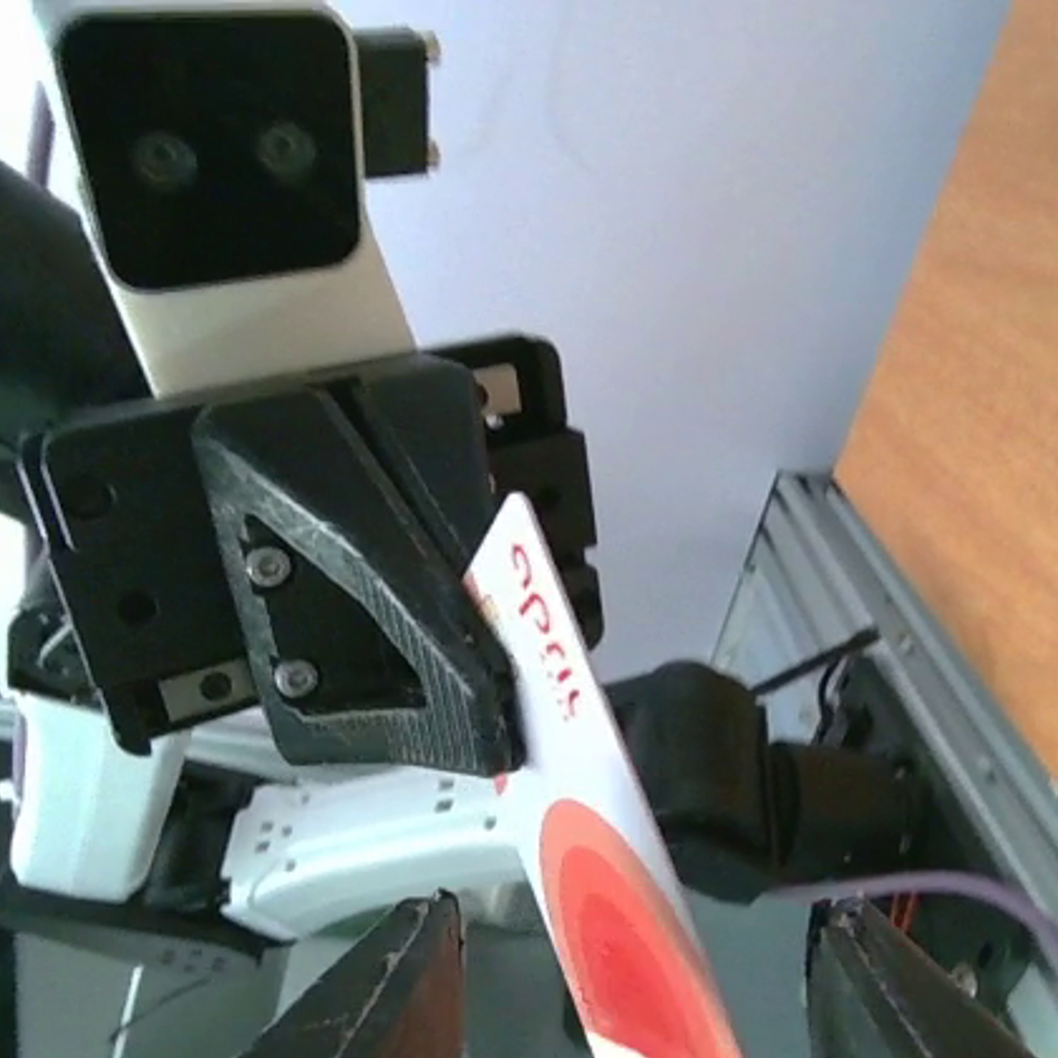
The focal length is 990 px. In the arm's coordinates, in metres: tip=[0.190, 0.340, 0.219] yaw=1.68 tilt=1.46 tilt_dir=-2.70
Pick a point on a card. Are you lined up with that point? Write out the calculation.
Card: pixel (575, 817)
Spot straight below the gripper: (659, 952)
Error right in the picture ≈ -0.005 m
Error up in the picture ≈ 0.017 m
Picture right, in the arm's axes = (cos(yaw), sin(yaw)) = (cos(1.68), sin(1.68)) = (-0.109, 0.994)
Picture up, in the arm's axes = (-sin(yaw), cos(yaw)) = (-0.994, -0.109)
Move = error right · picture right + error up · picture up = -0.005 · (-0.109, 0.994) + 0.017 · (-0.994, -0.109) = (-0.016, -0.007) m
New position = tip + move = (0.190, 0.340) + (-0.016, -0.007) = (0.174, 0.333) m
Length of the move = √((-0.016)² + (-0.007)²) = 0.017 m
Lined up (within 0.02 m)? 0.017 < 0.02, so yes
